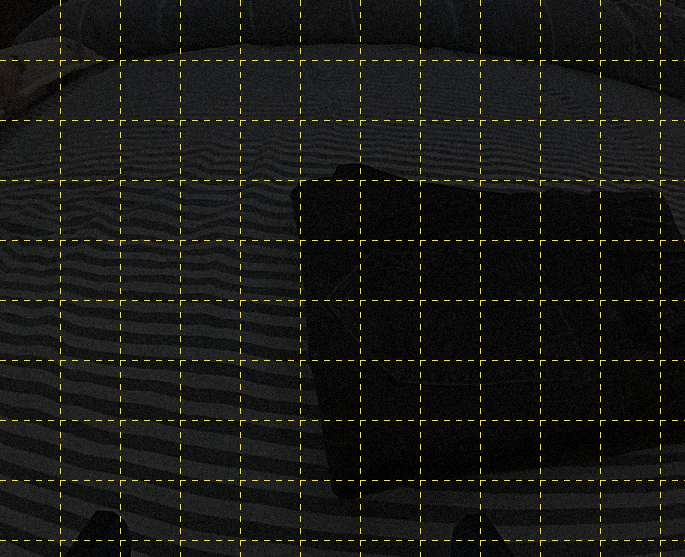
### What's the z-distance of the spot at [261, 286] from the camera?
Approx. 321mm

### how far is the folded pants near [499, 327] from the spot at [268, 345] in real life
Approx. 130mm

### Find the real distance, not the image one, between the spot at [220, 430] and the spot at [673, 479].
Approx. 251mm

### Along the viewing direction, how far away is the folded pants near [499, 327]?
Approx. 272mm

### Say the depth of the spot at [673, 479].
Approx. 223mm

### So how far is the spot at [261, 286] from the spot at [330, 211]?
Approx. 67mm

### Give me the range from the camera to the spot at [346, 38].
Approx. 895mm

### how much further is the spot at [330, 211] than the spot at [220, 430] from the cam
Approx. 95mm

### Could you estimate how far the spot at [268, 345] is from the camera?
Approx. 283mm

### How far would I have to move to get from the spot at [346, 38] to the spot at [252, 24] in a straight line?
Approx. 175mm

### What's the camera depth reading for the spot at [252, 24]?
Approx. 881mm

